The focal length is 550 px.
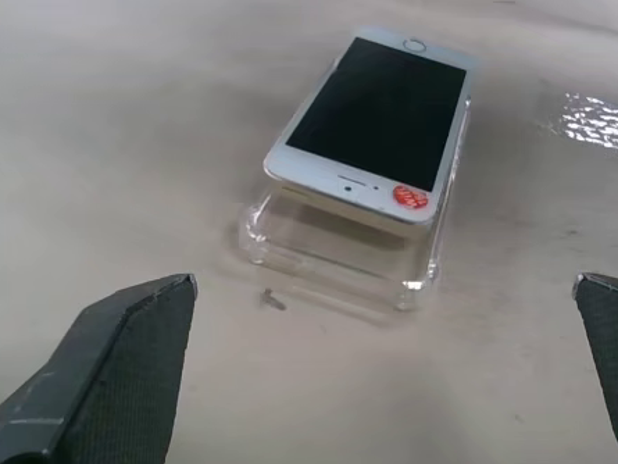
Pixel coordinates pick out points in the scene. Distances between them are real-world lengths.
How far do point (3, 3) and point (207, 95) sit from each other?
11.3 centimetres

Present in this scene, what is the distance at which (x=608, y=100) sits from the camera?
0.873 ft

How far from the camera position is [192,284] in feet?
0.328

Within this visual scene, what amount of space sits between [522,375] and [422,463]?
1.59 inches

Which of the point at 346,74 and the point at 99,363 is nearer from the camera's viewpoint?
the point at 99,363

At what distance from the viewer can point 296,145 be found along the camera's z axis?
176mm

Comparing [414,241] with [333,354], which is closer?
[333,354]

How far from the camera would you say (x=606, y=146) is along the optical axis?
0.769 feet

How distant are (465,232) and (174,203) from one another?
0.095 metres

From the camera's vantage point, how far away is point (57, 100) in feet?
0.676

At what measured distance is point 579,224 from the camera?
0.191 metres

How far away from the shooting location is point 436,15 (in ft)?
1.019

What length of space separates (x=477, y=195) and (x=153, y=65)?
0.140 m

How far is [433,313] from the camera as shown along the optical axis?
6.07 inches

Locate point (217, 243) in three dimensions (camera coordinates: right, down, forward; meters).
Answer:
(-0.027, 0.004, 0.165)

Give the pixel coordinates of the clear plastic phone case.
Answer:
[339,243]

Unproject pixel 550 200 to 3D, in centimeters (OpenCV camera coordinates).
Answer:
(9.0, -1.2, 20.0)
